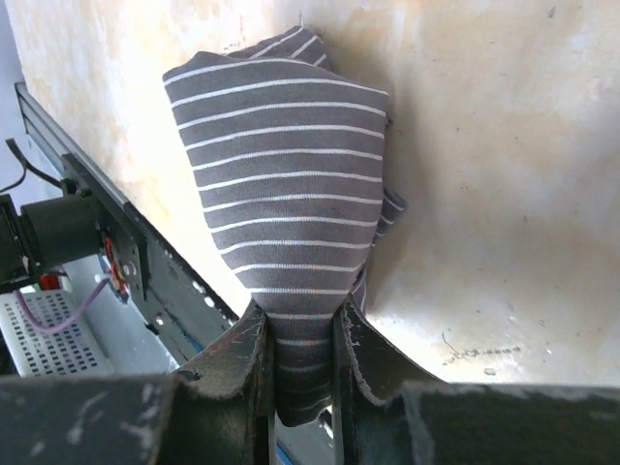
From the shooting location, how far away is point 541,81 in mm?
100

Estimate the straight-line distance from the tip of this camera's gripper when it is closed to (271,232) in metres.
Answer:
0.046

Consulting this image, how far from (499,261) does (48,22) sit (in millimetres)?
445

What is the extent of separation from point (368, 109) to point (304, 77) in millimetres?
20

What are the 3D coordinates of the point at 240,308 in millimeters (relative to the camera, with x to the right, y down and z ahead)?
(-43, 48, 264)

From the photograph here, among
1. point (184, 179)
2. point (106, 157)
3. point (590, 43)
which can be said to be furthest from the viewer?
point (106, 157)

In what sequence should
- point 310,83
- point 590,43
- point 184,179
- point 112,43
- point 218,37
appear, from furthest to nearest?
1. point 112,43
2. point 184,179
3. point 218,37
4. point 310,83
5. point 590,43

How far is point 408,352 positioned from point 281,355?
8.5 cm

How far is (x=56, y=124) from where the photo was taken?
1.578 ft

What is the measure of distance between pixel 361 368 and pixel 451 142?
0.076m

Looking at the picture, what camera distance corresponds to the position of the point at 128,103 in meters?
0.302

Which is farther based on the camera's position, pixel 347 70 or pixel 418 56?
pixel 347 70

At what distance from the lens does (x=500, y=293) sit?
0.125 m

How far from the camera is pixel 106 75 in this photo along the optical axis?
320 mm

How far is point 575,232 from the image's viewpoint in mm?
104

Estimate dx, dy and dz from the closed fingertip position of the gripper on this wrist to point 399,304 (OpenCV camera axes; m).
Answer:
(0.034, 0.006, 0.010)

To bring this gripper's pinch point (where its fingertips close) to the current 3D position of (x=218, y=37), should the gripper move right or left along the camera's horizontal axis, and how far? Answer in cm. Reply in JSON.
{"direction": "left", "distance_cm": 4.2}

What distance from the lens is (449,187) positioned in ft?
0.418

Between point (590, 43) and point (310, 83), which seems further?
point (310, 83)

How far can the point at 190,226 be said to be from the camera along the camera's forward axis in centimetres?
28.5

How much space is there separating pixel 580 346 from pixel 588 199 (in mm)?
41

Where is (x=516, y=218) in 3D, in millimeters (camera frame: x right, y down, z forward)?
(57, -4, 114)

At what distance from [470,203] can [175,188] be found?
213 mm

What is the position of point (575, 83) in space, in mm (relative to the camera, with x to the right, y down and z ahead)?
(61, -34, 94)

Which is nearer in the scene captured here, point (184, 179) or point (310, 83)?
point (310, 83)

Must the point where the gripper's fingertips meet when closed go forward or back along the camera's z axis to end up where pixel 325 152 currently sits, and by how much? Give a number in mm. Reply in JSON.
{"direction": "back", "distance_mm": 37}

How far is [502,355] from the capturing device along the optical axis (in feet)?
0.429
